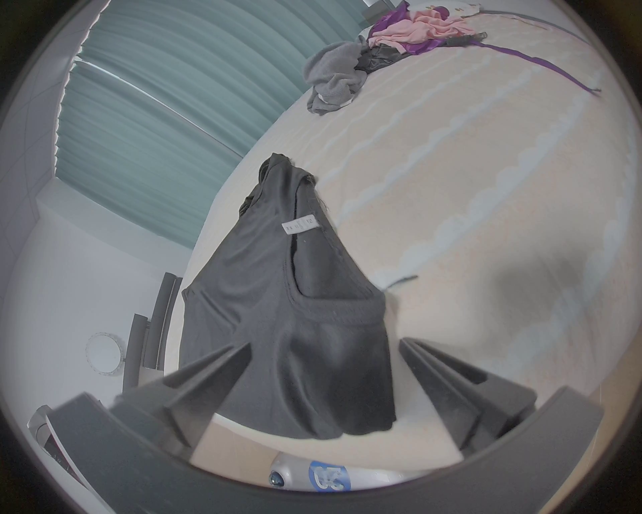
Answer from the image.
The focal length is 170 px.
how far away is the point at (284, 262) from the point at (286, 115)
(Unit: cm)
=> 95.1 cm
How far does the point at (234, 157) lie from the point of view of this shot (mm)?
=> 1405 mm
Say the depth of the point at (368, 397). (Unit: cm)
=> 7.8 cm
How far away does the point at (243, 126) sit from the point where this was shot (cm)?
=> 120.0 cm
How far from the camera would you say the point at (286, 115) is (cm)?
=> 74.8 cm
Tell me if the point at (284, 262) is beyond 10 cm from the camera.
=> yes
